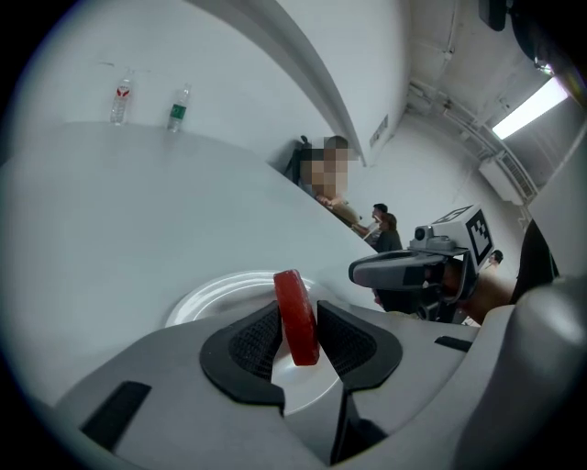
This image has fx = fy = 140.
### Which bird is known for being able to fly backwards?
The hummingbird

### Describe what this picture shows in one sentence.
A gripper holds a red block-like object over a white plate on a white table, with two bottles at the far side, another hand-held gripper on the right and people in the background.

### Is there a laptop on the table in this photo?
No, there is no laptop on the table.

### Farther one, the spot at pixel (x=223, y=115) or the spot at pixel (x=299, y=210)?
The spot at pixel (x=223, y=115).

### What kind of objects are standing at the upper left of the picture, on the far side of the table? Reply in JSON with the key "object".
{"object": "plastic bottles"}

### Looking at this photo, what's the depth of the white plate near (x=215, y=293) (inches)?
Around 3.9 inches.

